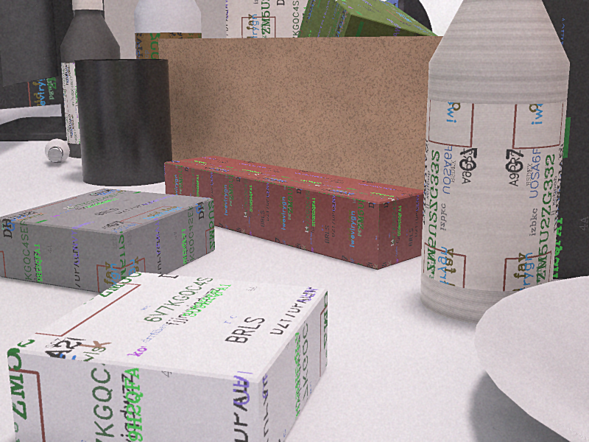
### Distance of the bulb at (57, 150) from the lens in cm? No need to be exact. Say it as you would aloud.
seventy-one centimetres

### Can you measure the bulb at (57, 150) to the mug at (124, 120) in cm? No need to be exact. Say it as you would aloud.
fourteen centimetres

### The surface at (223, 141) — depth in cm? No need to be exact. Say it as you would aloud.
sixty-eight centimetres

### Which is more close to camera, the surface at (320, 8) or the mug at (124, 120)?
the mug at (124, 120)

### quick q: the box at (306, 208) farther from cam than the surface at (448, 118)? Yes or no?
yes

